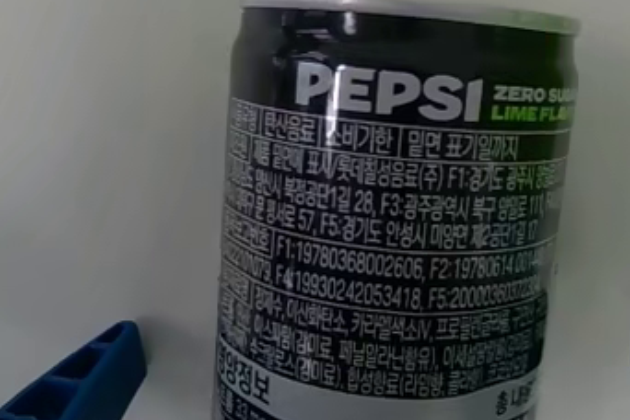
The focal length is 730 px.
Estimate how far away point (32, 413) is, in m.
0.115
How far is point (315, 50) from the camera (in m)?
0.092
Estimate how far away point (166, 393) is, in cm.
13.9
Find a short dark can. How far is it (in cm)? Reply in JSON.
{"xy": [398, 334], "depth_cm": 9.3}
